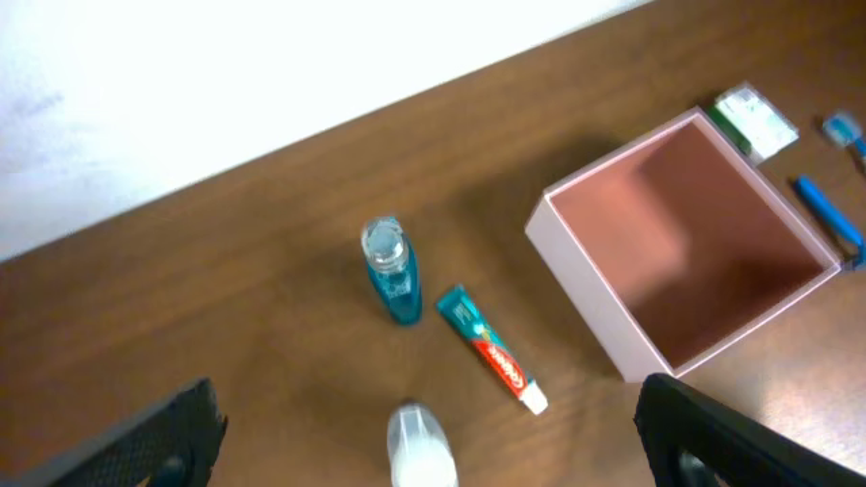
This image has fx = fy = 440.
To stretch a string straight from the camera to one object, which needs the longer string, the teal mouthwash bottle @ [393, 264] or the toothpaste tube?
Answer: The toothpaste tube
Moving at the same steady speed straight from the camera, which could the gripper reach last, the toothpaste tube or the teal mouthwash bottle @ [393, 264]?
Answer: The toothpaste tube
